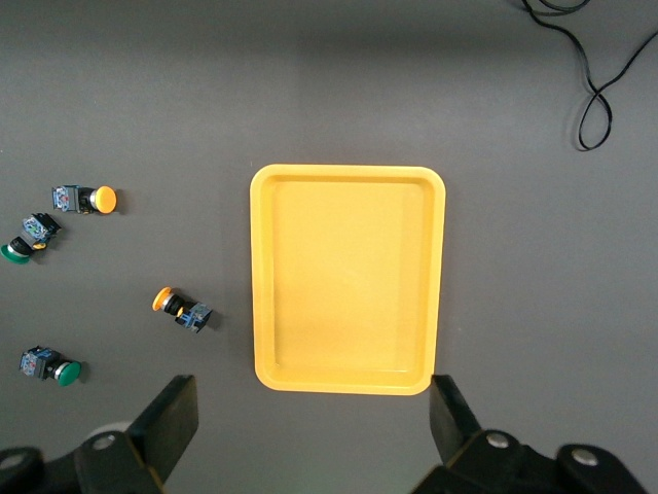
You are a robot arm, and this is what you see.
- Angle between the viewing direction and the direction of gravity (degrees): 11
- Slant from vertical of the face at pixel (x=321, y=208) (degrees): 89
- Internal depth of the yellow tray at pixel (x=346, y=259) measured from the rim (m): 0.029
